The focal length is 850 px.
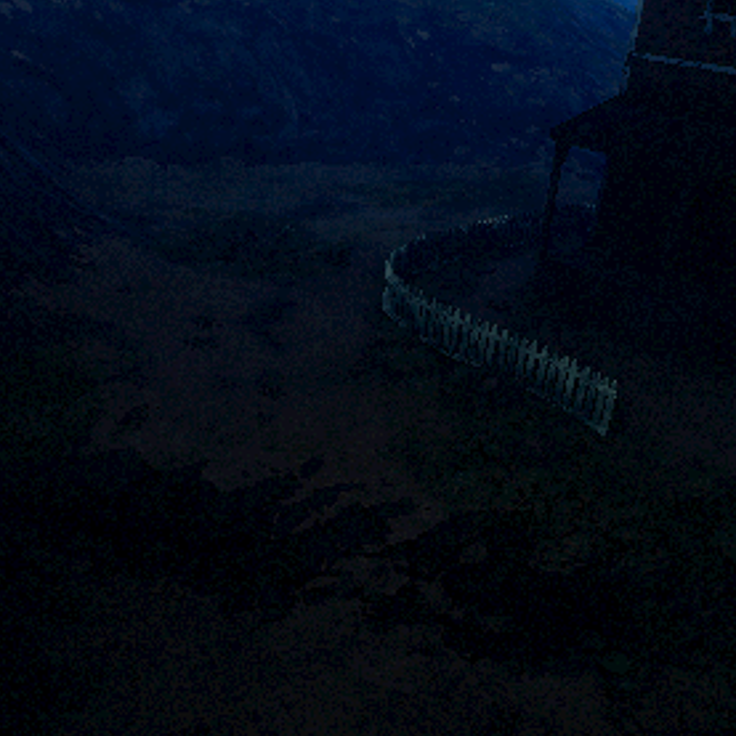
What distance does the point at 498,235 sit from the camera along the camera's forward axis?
25.3m

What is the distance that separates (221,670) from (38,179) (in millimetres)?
15218

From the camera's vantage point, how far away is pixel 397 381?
663 inches

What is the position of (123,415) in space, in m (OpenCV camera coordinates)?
(-4.31, 0.95, 15.39)

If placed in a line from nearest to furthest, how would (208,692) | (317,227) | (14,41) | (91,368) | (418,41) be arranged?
(208,692) → (91,368) → (317,227) → (14,41) → (418,41)

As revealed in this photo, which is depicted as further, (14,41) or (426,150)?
(426,150)

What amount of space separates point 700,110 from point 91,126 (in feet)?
64.7

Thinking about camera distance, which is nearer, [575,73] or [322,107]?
[322,107]

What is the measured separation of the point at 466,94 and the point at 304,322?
67.3ft

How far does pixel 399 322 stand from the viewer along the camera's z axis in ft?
64.1

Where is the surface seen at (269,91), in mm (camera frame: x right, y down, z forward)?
(-3463, -9416, 33650)

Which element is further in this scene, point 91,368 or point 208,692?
point 91,368

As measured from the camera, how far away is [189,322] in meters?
18.7

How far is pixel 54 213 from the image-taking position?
70.7ft

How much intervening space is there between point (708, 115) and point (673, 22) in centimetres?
205

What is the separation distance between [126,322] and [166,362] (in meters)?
1.88

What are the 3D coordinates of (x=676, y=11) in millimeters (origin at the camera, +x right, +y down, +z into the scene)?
(6345, -7005, 19274)

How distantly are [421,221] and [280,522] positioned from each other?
1620 cm

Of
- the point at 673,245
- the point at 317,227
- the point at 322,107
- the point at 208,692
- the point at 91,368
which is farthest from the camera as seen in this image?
the point at 322,107

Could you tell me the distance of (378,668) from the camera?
11602 millimetres

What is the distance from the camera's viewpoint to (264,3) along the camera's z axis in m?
36.1

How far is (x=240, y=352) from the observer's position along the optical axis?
17597mm

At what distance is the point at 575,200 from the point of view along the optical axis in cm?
3234
